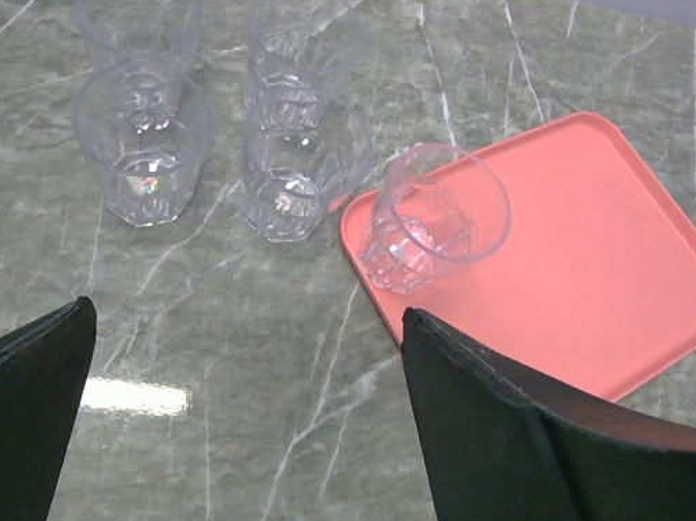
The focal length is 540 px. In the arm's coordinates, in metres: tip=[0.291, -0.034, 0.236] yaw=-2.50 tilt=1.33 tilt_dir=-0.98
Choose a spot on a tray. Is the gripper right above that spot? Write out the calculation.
Tray: at (583, 270)
Spot straight below the gripper: (193, 425)
Offset right in the image ≈ 0.310 m
Offset up in the image ≈ 0.132 m
Image right, in the arm's axes = (cos(yaw), sin(yaw)) = (cos(-2.50), sin(-2.50)) = (-0.801, -0.598)
Image up, in the arm's axes = (-sin(yaw), cos(yaw)) = (0.598, -0.801)
Move = offset right * image right + offset up * image up = 0.310 * (-0.801, -0.598) + 0.132 * (0.598, -0.801) = (-0.169, -0.291) m
Target = tip + move = (0.291, -0.034) + (-0.169, -0.291) = (0.122, -0.325) m
Distance to move = sqrt((-0.169)^2 + (-0.291)^2) = 0.337 m
Lined up (within 0.02 m)? 0.337 >= 0.02, so no
